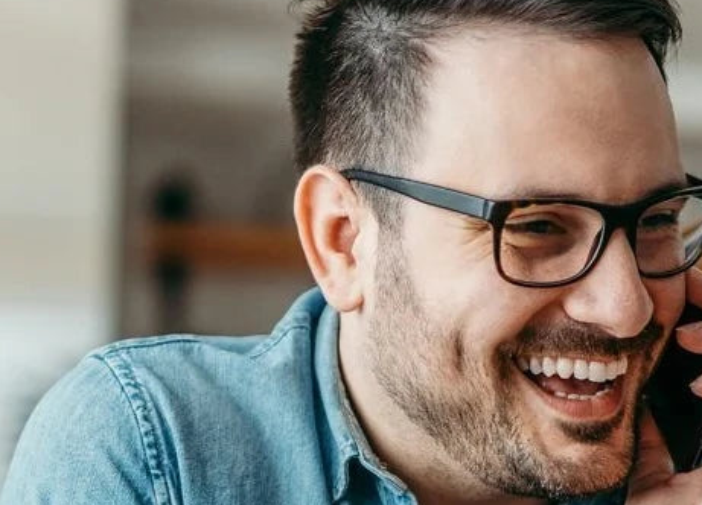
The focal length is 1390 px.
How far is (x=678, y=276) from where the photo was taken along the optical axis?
809 millimetres

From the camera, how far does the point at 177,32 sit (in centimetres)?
129

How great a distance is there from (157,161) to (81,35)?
14 cm

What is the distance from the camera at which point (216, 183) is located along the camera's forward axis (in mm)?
1639

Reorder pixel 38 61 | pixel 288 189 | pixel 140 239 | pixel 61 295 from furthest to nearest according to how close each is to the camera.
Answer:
pixel 140 239 > pixel 61 295 > pixel 38 61 > pixel 288 189

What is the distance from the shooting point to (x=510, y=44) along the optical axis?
30.2 inches

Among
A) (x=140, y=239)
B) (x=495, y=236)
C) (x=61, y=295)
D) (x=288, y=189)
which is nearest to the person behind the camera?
(x=495, y=236)

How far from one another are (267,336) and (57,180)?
2.06 ft

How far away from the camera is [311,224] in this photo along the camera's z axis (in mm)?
854

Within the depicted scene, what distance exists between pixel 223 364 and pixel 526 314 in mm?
199

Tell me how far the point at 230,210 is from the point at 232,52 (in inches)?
22.6

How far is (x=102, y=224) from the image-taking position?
165 centimetres

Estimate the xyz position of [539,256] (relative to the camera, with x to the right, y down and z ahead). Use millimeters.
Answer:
(103, 2, 758)

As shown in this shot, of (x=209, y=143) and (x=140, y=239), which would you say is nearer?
(x=209, y=143)

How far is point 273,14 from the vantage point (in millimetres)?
1110

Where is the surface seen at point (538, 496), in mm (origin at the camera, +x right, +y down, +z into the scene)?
(107, 140, 788)

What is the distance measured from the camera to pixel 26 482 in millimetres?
789

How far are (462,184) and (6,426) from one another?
66 centimetres

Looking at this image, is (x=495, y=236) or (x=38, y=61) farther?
(x=38, y=61)

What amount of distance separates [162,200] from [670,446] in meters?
1.16

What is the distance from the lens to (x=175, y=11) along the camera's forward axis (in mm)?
1334

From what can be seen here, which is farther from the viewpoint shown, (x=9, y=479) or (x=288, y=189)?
(x=288, y=189)

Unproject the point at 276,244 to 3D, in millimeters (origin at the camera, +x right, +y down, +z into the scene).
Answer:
(-103, -12, 1950)
